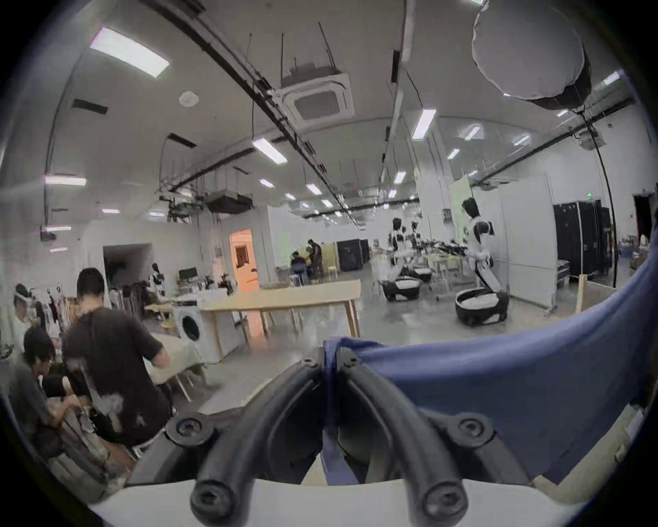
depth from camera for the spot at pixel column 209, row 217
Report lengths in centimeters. 664.1
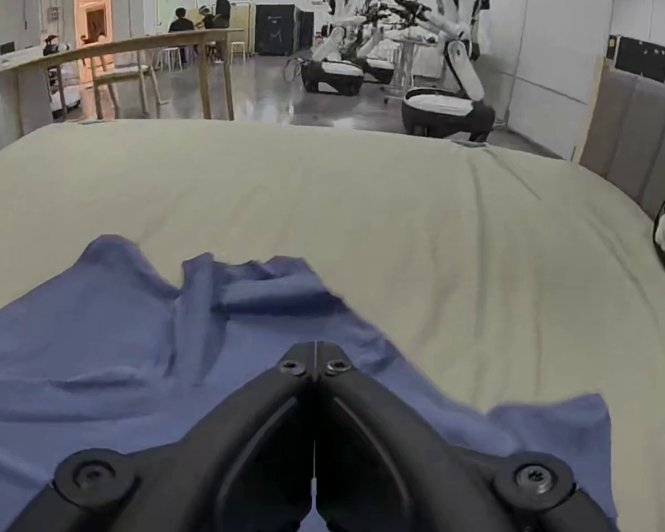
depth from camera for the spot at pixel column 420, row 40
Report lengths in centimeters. 278.0
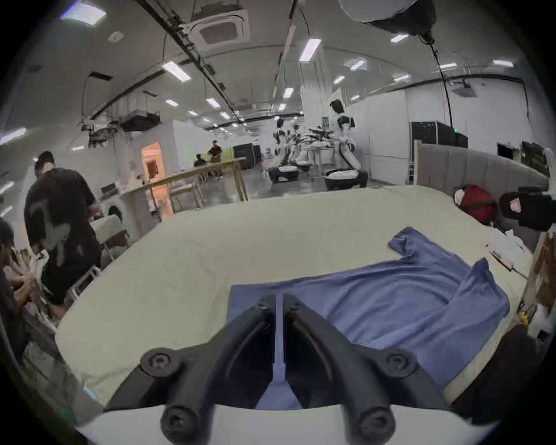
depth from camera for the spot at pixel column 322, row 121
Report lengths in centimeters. 496.2
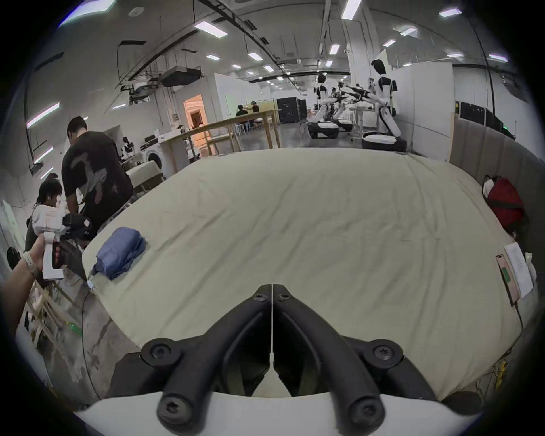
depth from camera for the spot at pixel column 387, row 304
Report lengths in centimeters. 18.2
